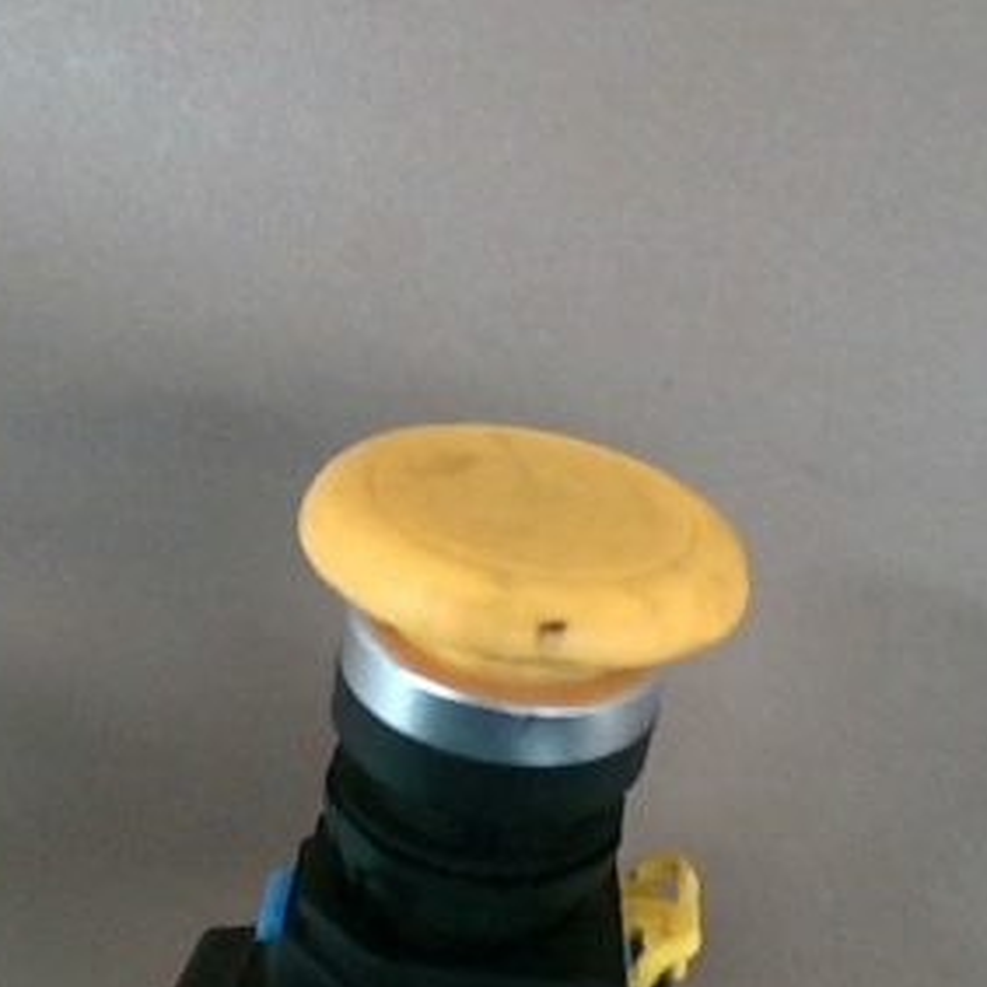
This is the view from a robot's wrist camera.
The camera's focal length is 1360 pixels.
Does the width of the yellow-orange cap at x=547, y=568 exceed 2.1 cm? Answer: yes
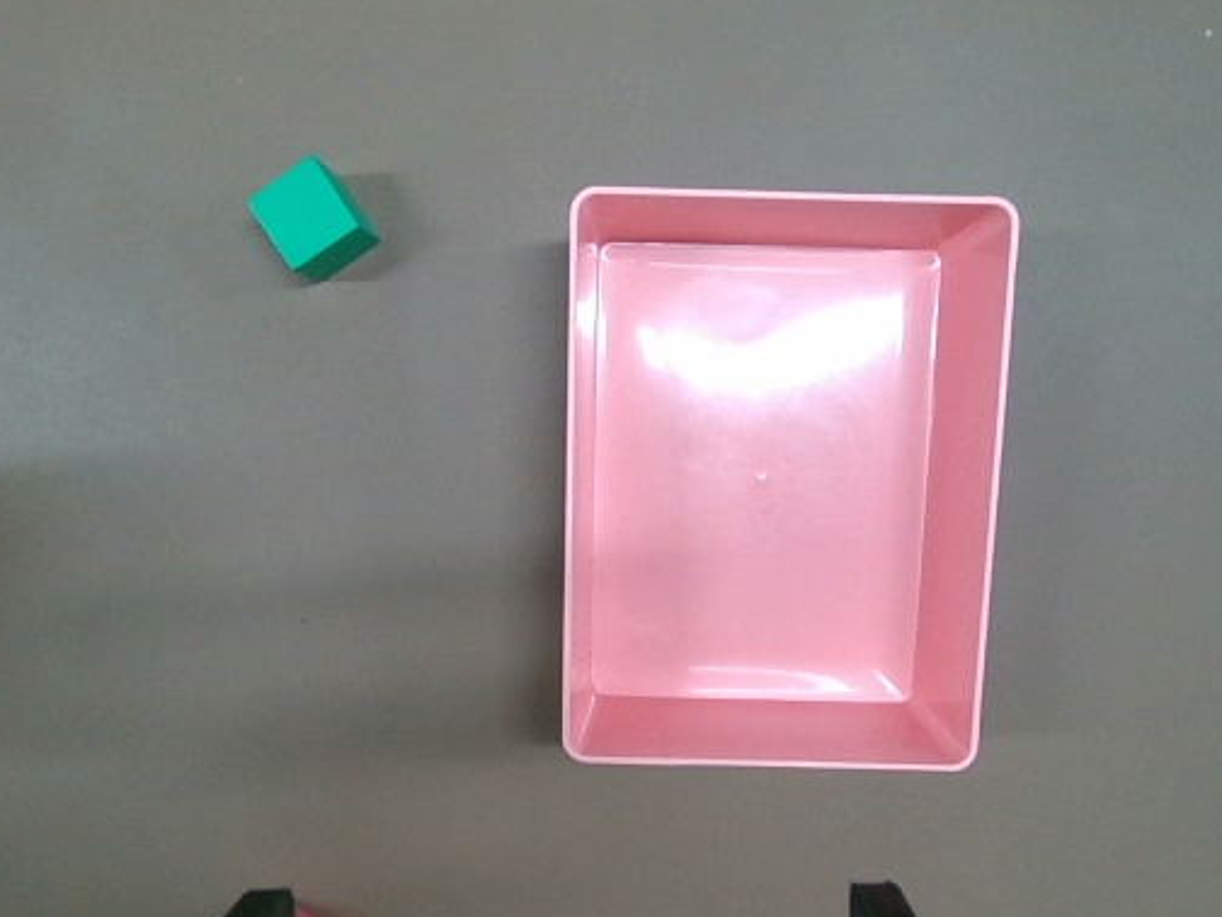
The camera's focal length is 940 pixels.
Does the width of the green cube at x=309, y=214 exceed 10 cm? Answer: no
